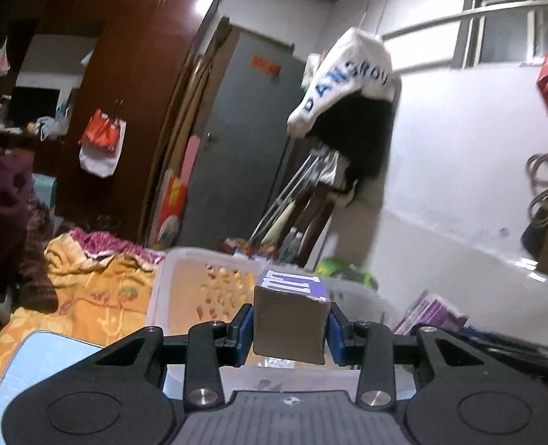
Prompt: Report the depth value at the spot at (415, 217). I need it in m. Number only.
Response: 1.02

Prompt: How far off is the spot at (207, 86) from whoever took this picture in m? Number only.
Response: 2.43

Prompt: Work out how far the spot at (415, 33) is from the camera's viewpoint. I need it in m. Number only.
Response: 1.19

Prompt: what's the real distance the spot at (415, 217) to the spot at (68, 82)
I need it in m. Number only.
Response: 2.96

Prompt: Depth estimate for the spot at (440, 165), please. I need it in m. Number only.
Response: 0.95

